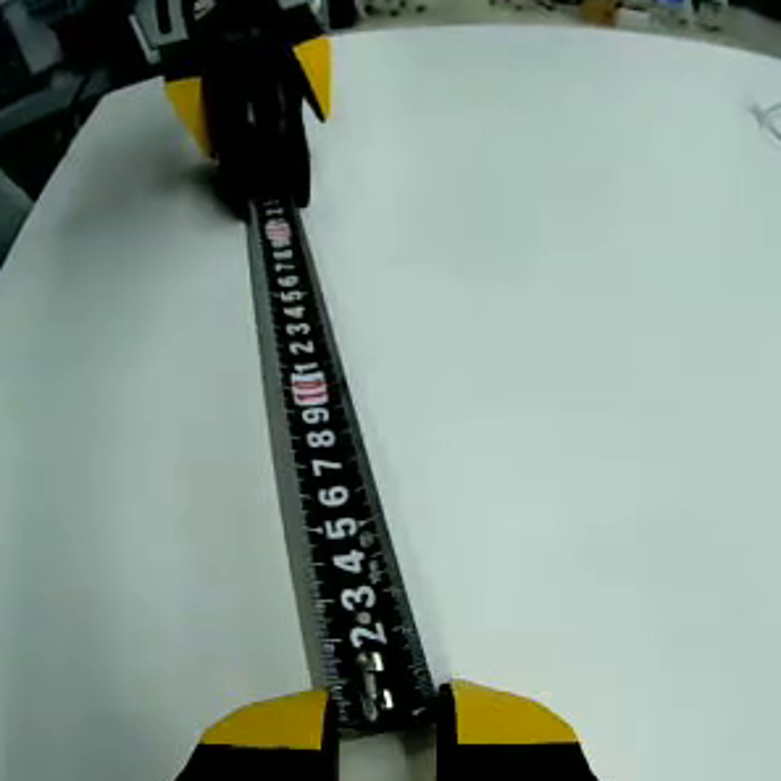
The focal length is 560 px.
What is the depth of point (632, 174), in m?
0.281
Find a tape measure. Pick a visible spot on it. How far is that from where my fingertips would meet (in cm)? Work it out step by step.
Where the fingertips would meet: pixel (406, 669), depth: about 12.5 cm
Tape measure: pixel (374, 671), depth: about 11.7 cm
Forward = object depth - fingertip depth = 11.7 - 12.5 = -0.8 cm
Right of the fingertips: about -0.7 cm
Down from the fingertips: about -0.4 cm
Straight-line distance = sqrt(forward^2 + right^2 + down^2) = sqrt((-0.8)^2 + (-0.7)^2 + (-0.4)^2) = 1.1 cm
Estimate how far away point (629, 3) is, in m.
3.094
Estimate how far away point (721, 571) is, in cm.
13.9
